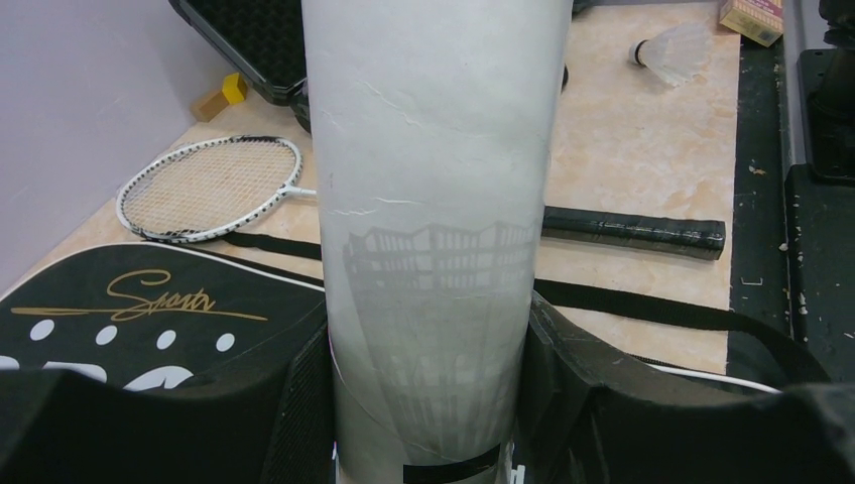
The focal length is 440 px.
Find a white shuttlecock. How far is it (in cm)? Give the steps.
Position in the image: (672, 54)
Opposite edges: (664, 32), (684, 82)
Size in the image = √((684 - 664)² + (82 - 32)²) = 54 px
Real size ≈ 5.9 cm
Distance = focal length × real size / size in the image = 440 × 5.9 / 54 = 48.1 cm
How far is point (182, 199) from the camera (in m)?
0.54
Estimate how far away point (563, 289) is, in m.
0.34
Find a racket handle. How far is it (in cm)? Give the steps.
Position in the image: (687, 237)
Opposite edges: (632, 247), (635, 215)
Size in the image = √((635 - 632)² + (247 - 215)²) = 32 px
Real size ≈ 2.6 cm
Distance = focal length × real size / size in the image = 440 × 2.6 / 32 = 35.8 cm
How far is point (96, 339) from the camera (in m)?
0.40
